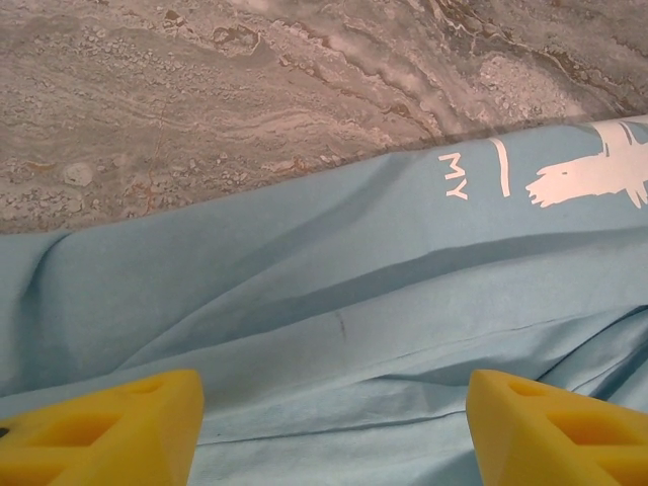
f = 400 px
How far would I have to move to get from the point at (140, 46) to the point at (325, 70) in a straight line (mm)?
Around 85 millimeters
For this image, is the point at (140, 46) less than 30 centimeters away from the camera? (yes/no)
Yes
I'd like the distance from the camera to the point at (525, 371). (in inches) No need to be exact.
Around 7 inches
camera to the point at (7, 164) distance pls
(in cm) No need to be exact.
Around 15 centimeters
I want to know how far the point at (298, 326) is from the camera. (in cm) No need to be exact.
Around 16 centimeters
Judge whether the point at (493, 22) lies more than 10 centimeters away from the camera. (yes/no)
Yes
